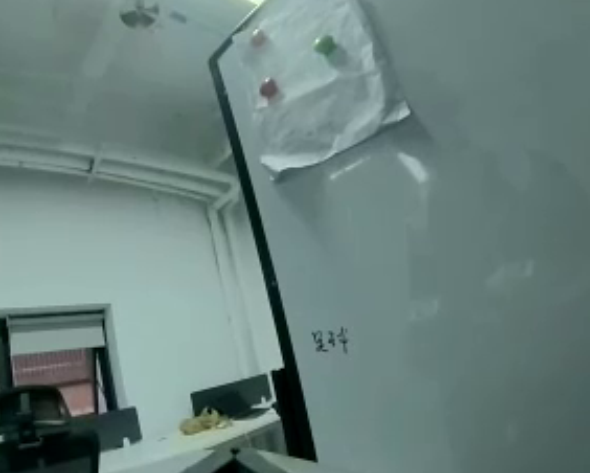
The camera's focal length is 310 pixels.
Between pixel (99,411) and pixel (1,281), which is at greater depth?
pixel (99,411)
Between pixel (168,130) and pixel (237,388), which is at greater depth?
pixel (168,130)
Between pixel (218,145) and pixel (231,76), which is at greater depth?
pixel (218,145)
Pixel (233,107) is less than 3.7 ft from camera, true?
yes
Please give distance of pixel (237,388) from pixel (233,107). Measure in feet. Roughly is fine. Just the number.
7
